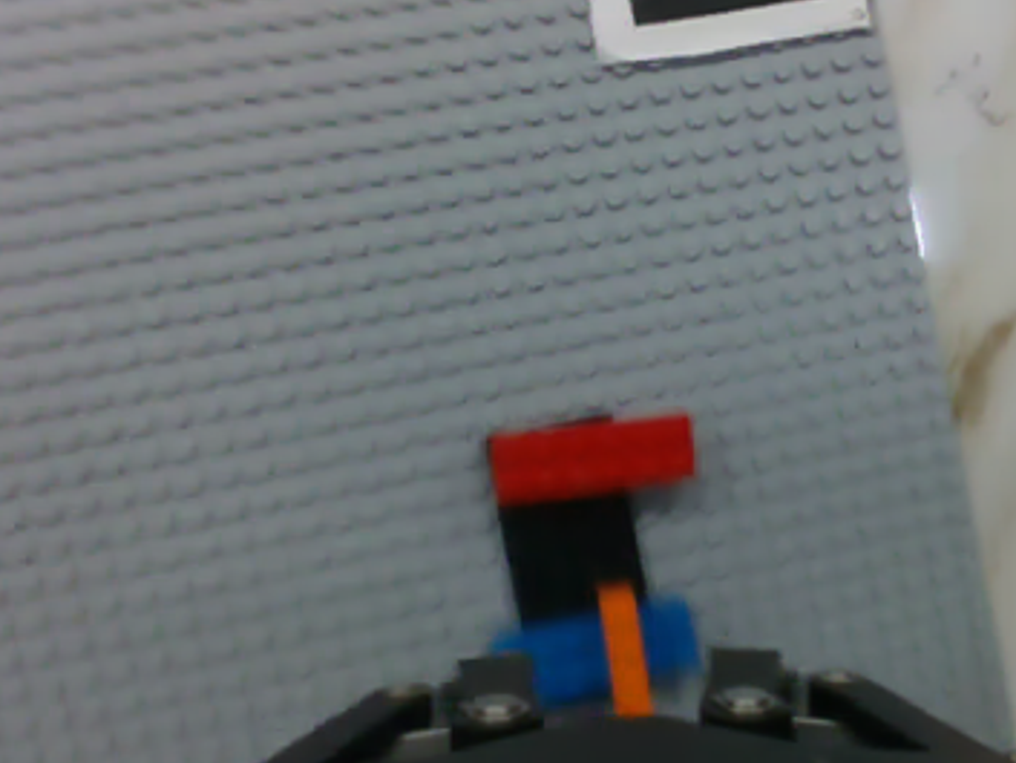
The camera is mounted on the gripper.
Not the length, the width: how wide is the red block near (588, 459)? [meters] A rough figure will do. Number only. 0.02
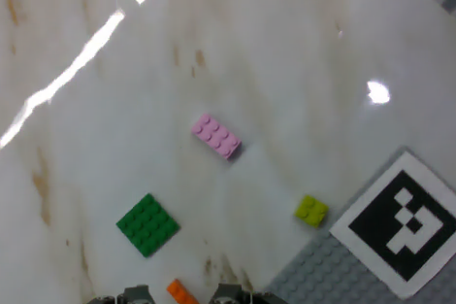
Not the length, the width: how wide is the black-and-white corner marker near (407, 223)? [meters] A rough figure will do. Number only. 0.07
